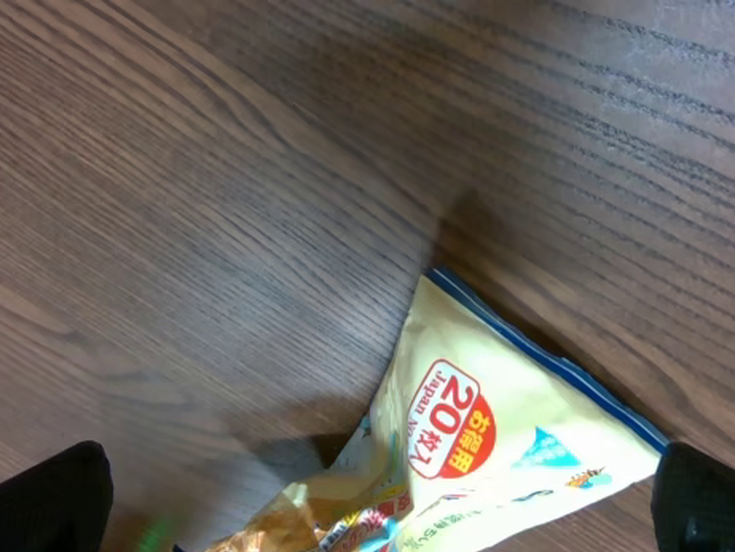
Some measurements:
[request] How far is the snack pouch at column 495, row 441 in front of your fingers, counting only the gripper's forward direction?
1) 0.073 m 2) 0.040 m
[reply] 1
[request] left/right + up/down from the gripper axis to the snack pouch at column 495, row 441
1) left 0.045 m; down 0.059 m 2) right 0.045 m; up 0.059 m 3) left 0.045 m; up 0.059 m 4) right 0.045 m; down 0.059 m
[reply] 4
